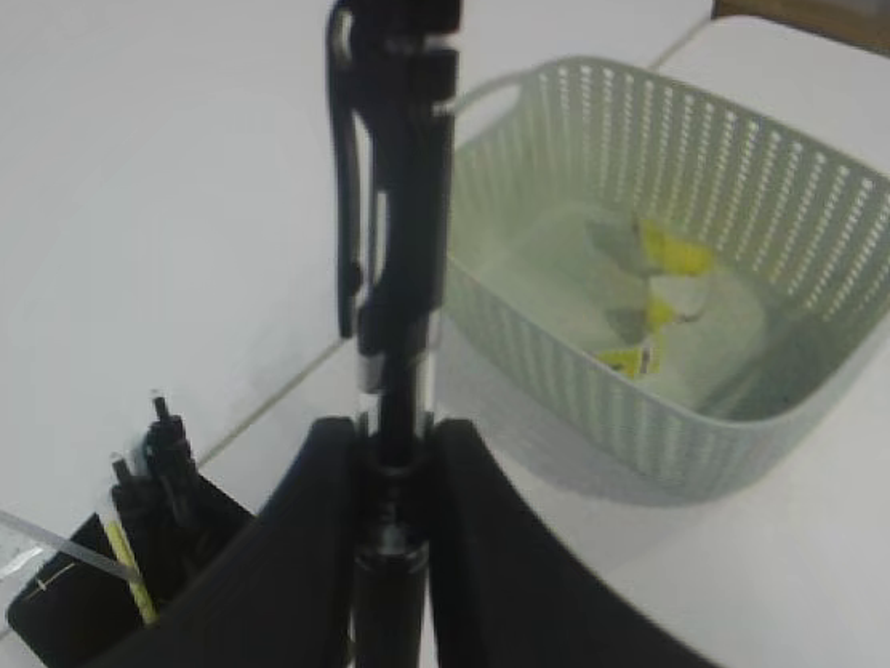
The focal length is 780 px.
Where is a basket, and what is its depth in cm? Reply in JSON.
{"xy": [607, 148], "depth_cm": 44.3}
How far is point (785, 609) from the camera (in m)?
0.32
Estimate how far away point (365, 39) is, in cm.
8.8
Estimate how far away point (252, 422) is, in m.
0.42
